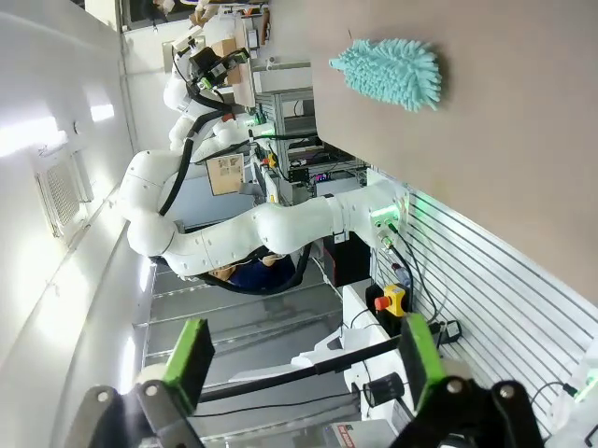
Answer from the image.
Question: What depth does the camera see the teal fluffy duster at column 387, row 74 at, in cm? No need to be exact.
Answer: 48

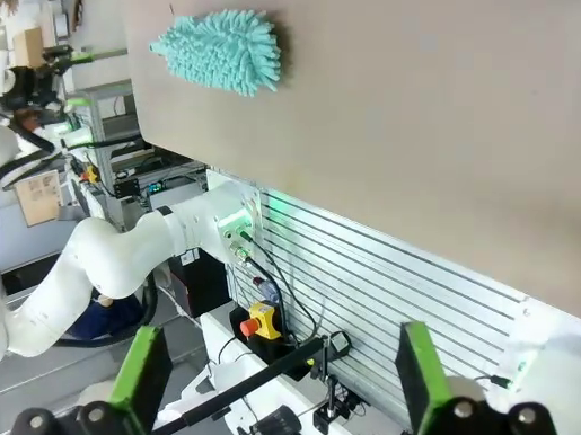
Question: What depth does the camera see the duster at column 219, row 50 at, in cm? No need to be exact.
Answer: 49

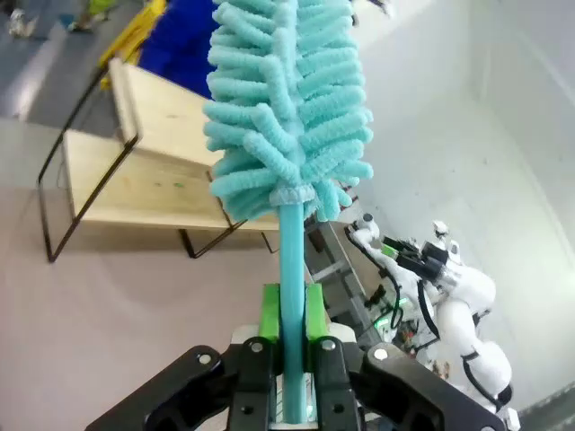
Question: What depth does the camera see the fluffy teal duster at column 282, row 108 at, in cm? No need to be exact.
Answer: 11

